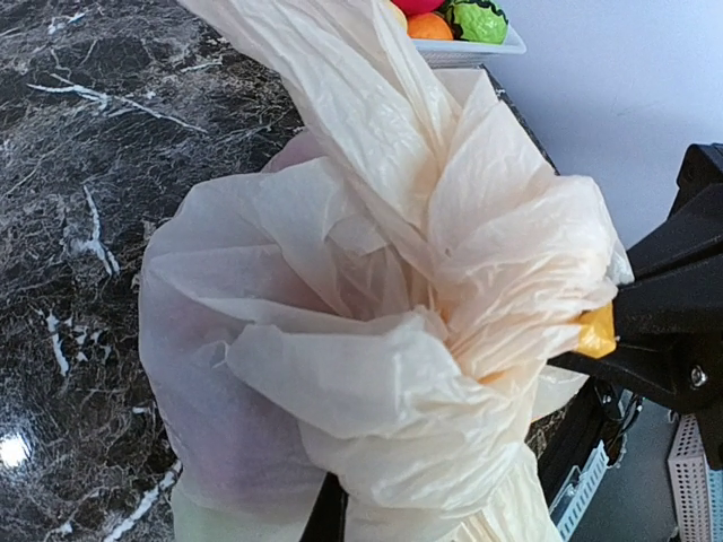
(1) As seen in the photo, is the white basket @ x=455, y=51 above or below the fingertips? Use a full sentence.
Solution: In the photo, the white basket @ x=455, y=51 is above the fingertips.
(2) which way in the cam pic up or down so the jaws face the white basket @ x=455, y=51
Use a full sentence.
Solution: As shown by the wrist cam, the gripper reaches the white basket @ x=455, y=51 in aim by moving up.
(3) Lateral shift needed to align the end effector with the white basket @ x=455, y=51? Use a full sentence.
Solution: Taken left-right from the claw, the white basket @ x=455, y=51 is located 0.098 metres to the right.
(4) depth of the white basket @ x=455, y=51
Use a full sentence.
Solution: The image puts the white basket @ x=455, y=51 at a depth of 0.329 metres.
